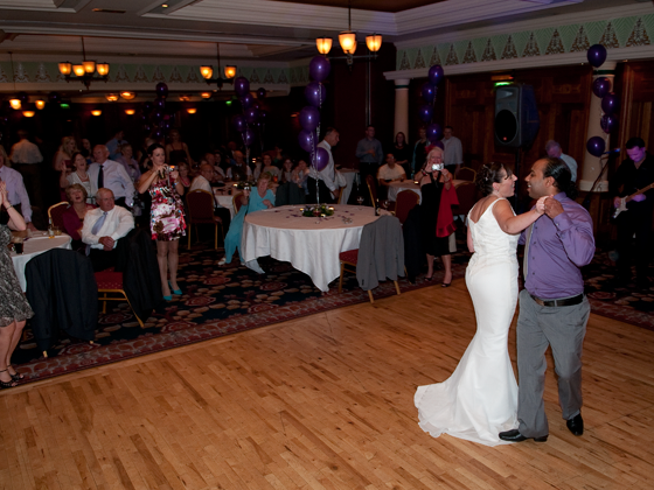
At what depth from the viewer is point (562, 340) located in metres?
3.06

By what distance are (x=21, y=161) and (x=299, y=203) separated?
22.2ft

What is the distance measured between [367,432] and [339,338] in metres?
1.56

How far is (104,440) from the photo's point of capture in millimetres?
3448

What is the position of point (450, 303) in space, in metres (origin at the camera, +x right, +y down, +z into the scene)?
(1.28, 0.61, 5.85)

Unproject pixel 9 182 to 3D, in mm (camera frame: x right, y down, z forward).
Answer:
(-3812, -751, 6710)

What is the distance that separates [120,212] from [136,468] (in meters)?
3.13

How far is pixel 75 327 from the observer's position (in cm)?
472

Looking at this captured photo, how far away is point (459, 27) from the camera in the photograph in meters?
9.56

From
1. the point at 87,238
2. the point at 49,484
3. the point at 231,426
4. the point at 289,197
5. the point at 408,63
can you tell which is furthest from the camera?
the point at 408,63

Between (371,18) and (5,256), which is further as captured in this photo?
(371,18)

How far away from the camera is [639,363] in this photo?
4.37 metres

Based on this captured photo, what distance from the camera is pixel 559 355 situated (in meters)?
3.10

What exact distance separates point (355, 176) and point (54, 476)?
31.2 feet

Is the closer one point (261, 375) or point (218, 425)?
point (218, 425)

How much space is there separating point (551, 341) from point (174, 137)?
10.7 metres

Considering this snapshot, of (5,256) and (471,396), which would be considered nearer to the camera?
(471,396)

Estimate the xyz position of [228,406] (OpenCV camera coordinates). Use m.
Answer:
(-0.67, 1.10, 3.83)

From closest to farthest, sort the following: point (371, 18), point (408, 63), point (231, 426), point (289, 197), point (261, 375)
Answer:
point (231, 426) → point (261, 375) → point (289, 197) → point (371, 18) → point (408, 63)

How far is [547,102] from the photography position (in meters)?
9.14

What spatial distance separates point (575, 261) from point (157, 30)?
8194 millimetres

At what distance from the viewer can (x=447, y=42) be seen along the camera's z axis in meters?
10.5

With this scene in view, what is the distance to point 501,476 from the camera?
3.01m
